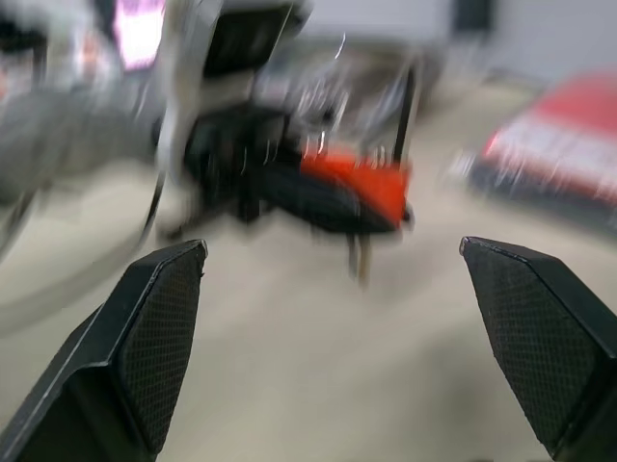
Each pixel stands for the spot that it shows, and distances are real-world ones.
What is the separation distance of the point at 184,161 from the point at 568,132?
35.9 centimetres

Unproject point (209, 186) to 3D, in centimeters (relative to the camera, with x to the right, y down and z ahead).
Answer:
(-4.6, -2.1, 18.8)

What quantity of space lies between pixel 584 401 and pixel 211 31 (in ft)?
0.56

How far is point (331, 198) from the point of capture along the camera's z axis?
0.16 metres

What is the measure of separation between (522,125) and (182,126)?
355 millimetres

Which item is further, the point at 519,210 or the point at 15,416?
the point at 519,210

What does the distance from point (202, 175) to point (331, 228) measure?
7.0cm

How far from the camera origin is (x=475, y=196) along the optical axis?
0.36 metres

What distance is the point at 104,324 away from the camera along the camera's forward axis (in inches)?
2.46

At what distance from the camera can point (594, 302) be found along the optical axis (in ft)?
0.21

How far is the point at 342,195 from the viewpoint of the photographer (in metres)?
0.16

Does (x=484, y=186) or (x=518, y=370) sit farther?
(x=484, y=186)

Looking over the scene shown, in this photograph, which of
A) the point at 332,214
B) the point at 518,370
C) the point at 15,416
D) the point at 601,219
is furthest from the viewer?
the point at 601,219

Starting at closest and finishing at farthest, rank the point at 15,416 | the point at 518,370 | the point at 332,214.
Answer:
1. the point at 15,416
2. the point at 518,370
3. the point at 332,214

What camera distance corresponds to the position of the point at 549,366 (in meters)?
0.07

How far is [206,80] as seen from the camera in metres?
0.17

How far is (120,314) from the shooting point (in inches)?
2.53

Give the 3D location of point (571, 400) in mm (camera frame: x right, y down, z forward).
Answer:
(45, 29, 63)

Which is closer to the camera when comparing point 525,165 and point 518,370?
point 518,370

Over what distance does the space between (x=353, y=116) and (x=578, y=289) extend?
0.43 meters

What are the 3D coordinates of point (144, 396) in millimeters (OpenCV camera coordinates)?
(-27, 28, 64)

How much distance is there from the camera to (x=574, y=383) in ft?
0.20

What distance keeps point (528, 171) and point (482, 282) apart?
11.15 inches
